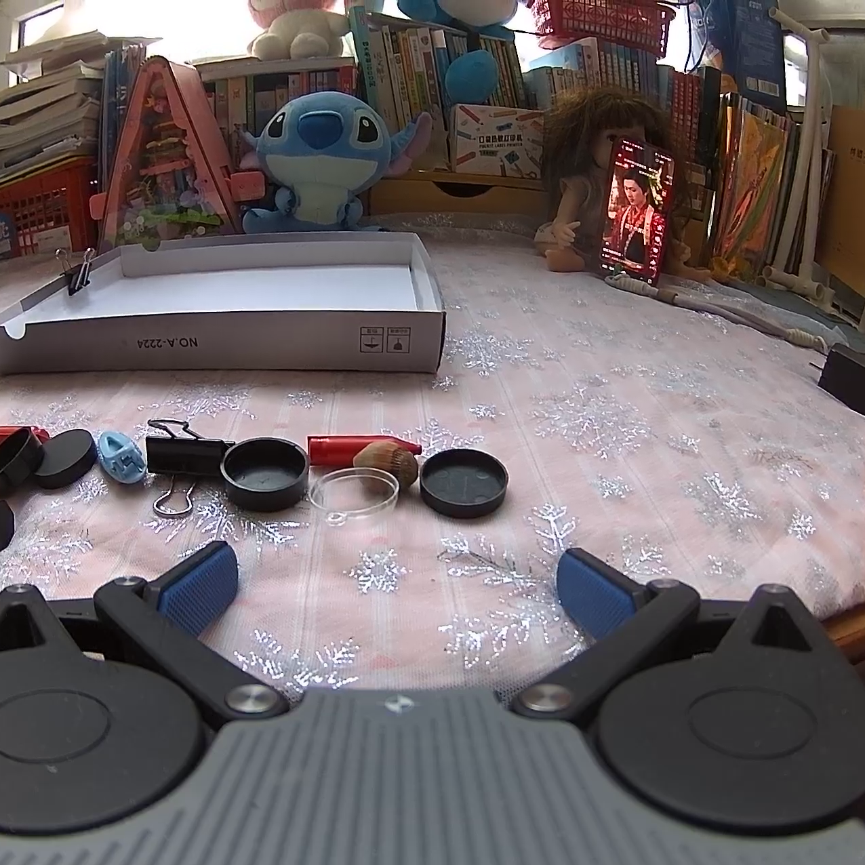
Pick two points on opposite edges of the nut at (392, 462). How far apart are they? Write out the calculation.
True size ≈ 2.3 cm
Edges: (362, 448), (418, 474)
Size in the image = √((418 − 362)² + (474 − 448)²) = 62 px
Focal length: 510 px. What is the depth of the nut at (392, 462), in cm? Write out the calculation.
Depth = focal length × true size / size in the image = 510 × 2.3 / 62 = 18.9 cm
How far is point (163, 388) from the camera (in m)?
0.246
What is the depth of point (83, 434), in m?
0.192
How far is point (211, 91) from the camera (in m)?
0.528
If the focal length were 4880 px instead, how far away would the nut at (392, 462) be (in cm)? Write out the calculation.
Depth = focal length × true size / size in the image = 4880 × 2.3 / 62 = 181.0 cm
